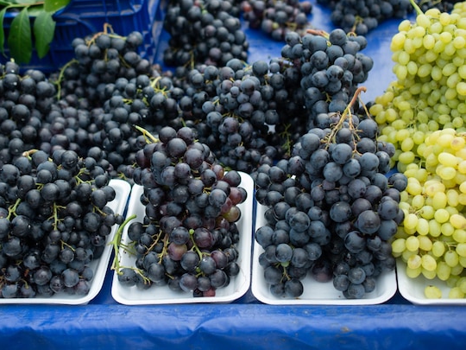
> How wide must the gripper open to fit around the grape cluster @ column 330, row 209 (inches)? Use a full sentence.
The real-world width of the grape cluster @ column 330, row 209 is close to 6.8 in.
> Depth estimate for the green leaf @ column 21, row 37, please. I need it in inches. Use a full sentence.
Relative to the camera, the green leaf @ column 21, row 37 sits at a depth of 48.8 in.
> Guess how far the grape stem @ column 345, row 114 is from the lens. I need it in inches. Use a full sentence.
Along the camera's viewing axis, the grape stem @ column 345, row 114 is 35.5 in out.
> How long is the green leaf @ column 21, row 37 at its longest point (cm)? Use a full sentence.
The longest visible dimension of the green leaf @ column 21, row 37 is 8.8 cm.
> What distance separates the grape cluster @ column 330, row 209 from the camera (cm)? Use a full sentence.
Seen from the camera, the grape cluster @ column 330, row 209 lies at a depth of 89.9 cm.
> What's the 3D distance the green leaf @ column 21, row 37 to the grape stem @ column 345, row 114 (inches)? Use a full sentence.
A straight line from the green leaf @ column 21, row 37 to the grape stem @ column 345, row 114 would be 23.2 in long.
